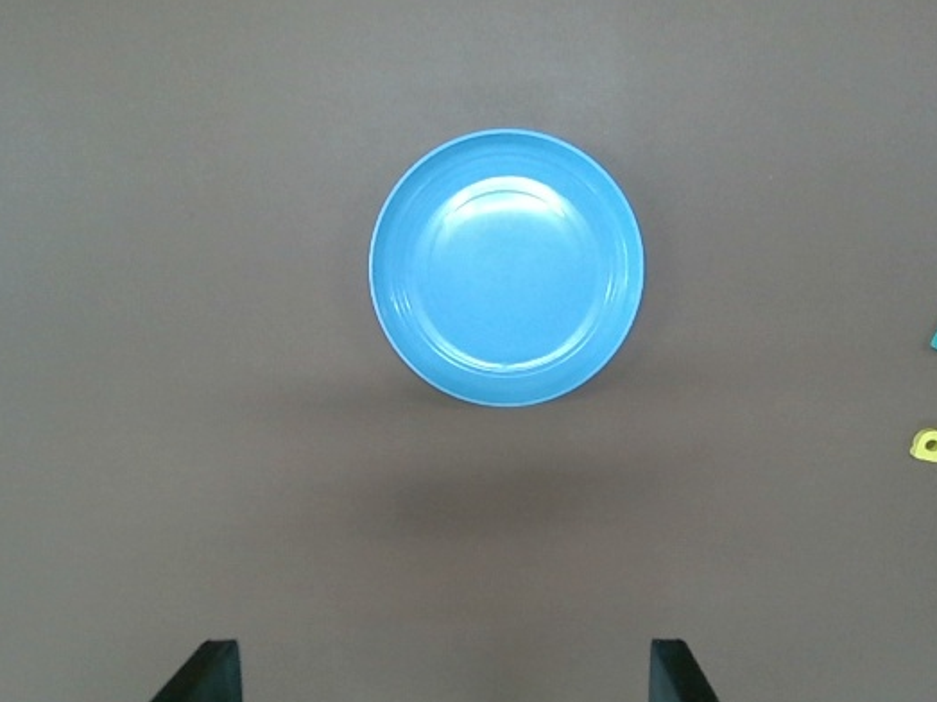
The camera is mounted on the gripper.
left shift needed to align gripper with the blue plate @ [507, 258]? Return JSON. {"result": false}
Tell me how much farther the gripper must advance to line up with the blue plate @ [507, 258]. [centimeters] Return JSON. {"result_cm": 36.4}
